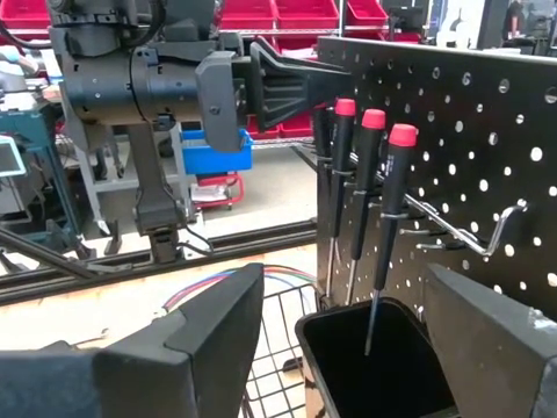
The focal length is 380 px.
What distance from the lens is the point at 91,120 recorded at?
28.7 centimetres

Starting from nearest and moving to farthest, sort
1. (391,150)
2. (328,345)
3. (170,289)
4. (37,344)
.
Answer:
(391,150), (328,345), (37,344), (170,289)

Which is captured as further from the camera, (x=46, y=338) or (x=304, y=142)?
(x=304, y=142)

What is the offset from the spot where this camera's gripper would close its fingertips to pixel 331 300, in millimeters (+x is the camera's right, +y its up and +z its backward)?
(46, -93, -347)

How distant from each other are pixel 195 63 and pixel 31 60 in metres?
2.455

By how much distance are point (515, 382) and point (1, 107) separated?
2.676 meters

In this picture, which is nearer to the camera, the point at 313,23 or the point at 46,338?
the point at 46,338

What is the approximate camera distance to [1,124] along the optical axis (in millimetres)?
2125

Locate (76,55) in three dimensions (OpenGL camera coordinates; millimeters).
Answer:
(-142, 108, -274)

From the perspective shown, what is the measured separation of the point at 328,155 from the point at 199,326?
261 millimetres

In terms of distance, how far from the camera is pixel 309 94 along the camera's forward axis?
0.898 feet

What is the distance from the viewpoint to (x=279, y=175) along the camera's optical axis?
11.463 ft

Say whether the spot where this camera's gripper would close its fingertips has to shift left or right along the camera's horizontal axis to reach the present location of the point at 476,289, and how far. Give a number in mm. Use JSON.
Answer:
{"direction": "right", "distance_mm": 26}

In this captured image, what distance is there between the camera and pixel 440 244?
222 millimetres

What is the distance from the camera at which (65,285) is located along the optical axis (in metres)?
0.713

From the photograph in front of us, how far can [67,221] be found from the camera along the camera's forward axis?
251.8cm

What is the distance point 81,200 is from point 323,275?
2708 mm

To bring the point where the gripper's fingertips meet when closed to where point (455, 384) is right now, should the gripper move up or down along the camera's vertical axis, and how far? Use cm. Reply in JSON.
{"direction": "down", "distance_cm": 2.1}

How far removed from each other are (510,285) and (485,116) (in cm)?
8.5

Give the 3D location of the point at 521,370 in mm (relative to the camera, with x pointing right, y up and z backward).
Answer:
(42, -28, -60)

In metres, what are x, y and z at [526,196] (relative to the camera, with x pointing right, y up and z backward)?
(0.114, 0.006, -0.163)

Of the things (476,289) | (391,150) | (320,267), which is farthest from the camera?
(320,267)

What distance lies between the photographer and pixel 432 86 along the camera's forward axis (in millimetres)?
216

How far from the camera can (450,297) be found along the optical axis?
8.4 cm

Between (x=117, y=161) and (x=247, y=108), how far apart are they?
292.5 centimetres

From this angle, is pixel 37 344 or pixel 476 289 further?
pixel 37 344

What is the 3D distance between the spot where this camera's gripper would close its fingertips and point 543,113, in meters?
0.118
